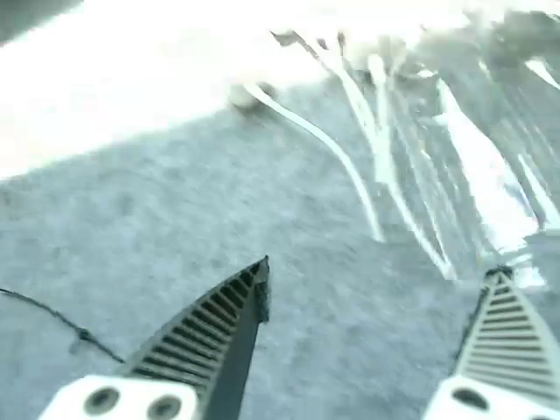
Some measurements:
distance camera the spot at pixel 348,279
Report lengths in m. 0.165 meters.
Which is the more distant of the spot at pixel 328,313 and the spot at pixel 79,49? The spot at pixel 79,49.
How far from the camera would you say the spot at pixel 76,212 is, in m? 0.217 meters.
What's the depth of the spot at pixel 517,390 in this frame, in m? 0.071 meters.
